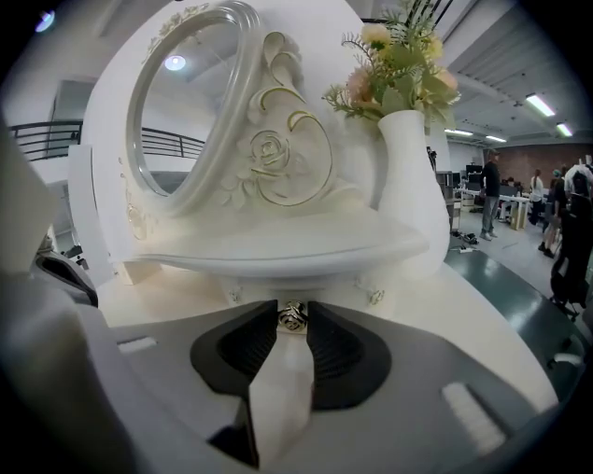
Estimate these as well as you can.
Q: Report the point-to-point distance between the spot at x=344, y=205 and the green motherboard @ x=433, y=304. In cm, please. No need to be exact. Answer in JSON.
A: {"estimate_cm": null}
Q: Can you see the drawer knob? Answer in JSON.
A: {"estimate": true}
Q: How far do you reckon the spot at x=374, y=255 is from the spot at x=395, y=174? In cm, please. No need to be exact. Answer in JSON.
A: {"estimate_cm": 14}
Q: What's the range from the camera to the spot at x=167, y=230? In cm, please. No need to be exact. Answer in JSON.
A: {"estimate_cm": 29}
